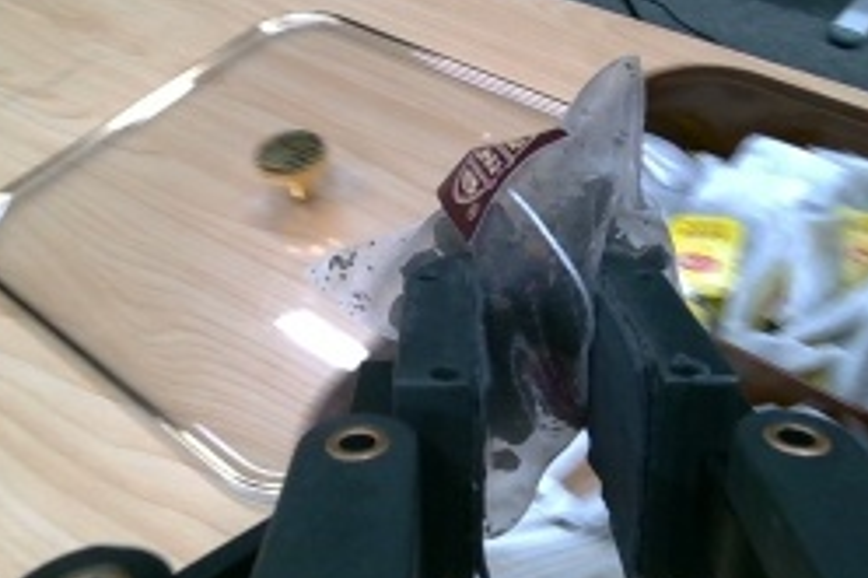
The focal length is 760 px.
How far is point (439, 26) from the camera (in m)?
0.468
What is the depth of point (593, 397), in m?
0.095
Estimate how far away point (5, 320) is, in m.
0.330
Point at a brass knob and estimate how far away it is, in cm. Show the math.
Pixel: (292, 152)
Opposite edges: (257, 164), (323, 164)
Size in the image = 323 - 257 = 66 px
Physical size ≈ 3.0 cm
Distance from the camera = focal length × physical size / size in the image = 760 × 3.0 / 66 = 34.5 cm
